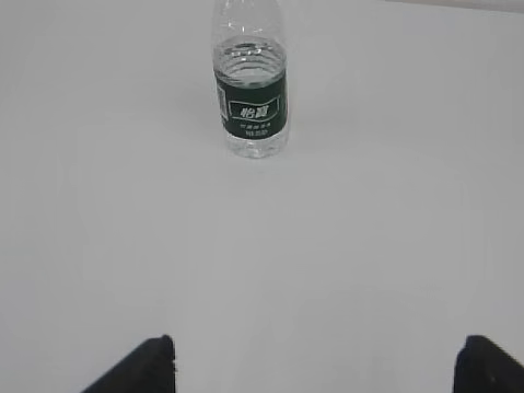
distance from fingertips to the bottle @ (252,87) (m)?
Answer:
0.339 m
